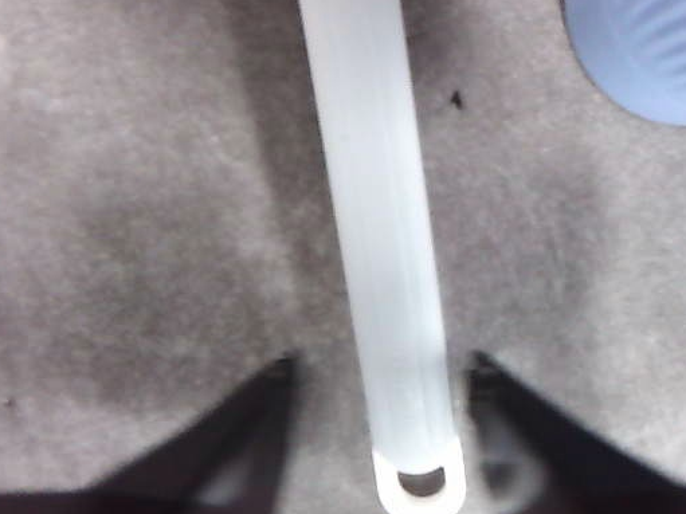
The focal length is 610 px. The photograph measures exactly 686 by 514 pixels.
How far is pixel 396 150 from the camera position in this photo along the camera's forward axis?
11.5 cm

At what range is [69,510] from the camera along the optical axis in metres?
0.058

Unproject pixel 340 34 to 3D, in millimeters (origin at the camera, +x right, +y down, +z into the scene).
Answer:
(0, -40, 110)

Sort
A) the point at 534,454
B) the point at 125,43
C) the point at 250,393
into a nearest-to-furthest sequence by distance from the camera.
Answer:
the point at 534,454 < the point at 250,393 < the point at 125,43

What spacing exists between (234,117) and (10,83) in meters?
0.047

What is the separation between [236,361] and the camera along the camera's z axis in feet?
0.454

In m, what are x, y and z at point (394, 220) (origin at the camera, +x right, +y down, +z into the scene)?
(0.010, -0.007, 0.117)

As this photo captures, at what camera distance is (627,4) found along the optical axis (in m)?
0.102

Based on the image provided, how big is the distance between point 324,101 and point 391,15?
2.0 cm

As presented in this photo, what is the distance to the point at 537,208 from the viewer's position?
0.138 meters

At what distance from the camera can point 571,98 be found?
13.6 centimetres

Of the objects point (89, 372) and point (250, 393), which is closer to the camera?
point (250, 393)

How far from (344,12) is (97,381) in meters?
0.094

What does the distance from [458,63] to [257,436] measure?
0.090 m

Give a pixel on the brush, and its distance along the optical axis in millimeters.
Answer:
(379, 224), 117 millimeters

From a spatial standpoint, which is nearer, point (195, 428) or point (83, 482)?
point (195, 428)

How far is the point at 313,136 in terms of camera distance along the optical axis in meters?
0.136

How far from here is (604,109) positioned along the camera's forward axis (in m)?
0.136
